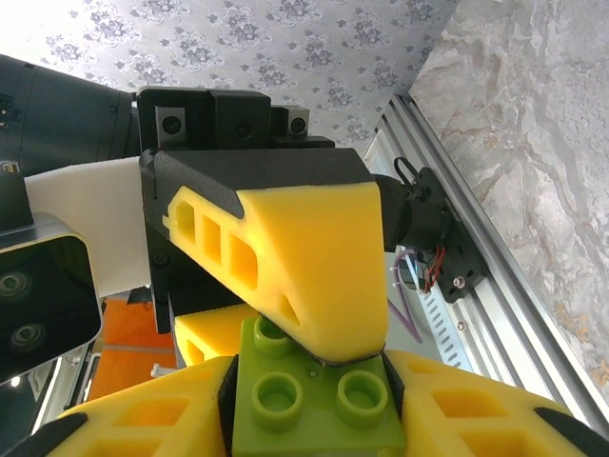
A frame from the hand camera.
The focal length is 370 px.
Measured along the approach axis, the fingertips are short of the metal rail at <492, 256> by 28.7 cm.
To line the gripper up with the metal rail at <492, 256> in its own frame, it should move 20.6 cm to the right and 13.0 cm down.
